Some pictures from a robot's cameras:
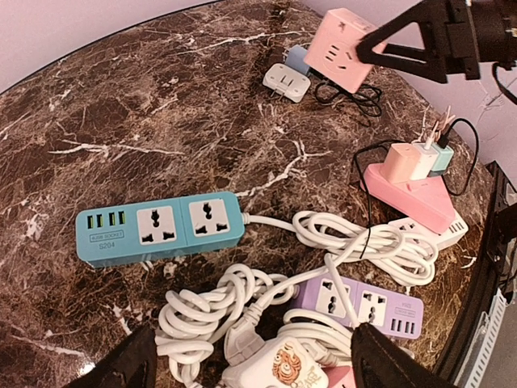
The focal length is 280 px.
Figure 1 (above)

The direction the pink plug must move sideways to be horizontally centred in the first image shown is left.
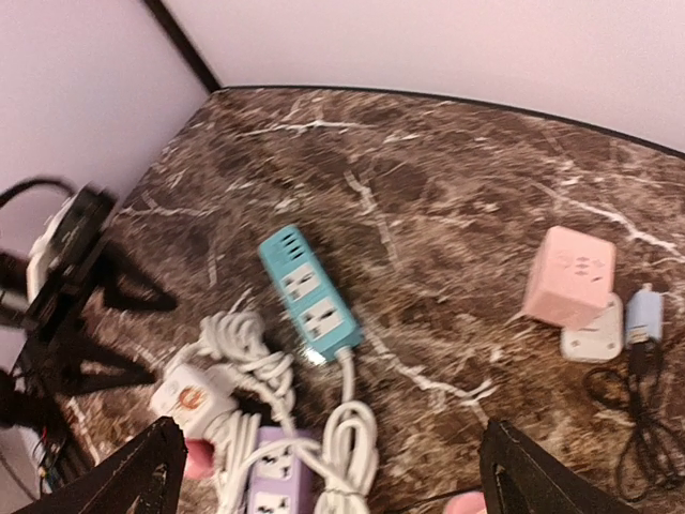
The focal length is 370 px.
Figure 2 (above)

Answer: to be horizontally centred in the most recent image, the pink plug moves right.
